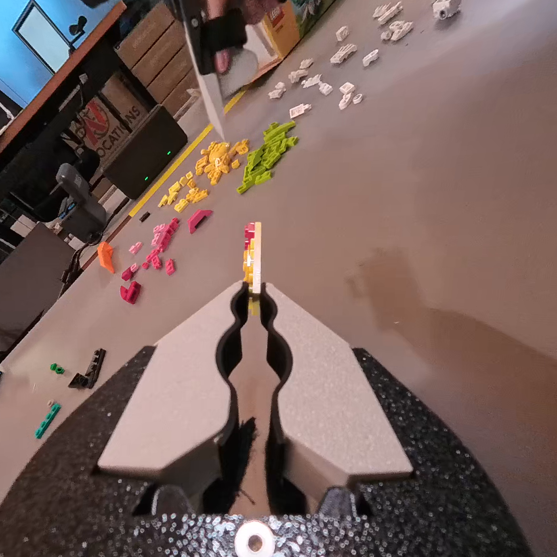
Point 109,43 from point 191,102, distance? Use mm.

roughly 2320 mm

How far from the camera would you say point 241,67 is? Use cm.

roughly 33.6 cm

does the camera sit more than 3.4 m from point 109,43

no

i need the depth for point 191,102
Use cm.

roughly 362.4 cm

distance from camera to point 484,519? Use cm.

roughly 5.5 cm

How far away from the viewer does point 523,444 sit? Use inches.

roughly 4.3 in

